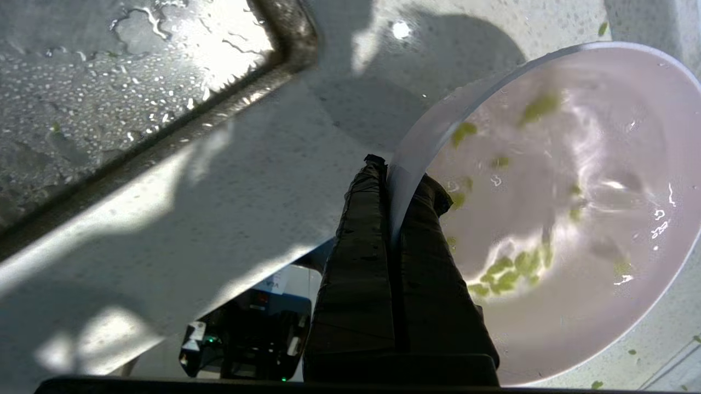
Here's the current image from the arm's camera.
Does the pale pink bowl near (574,219) lie farther from the camera than the spot at (662,18)? Answer yes or no.
=> no
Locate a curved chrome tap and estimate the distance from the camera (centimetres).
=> I don't see a curved chrome tap.
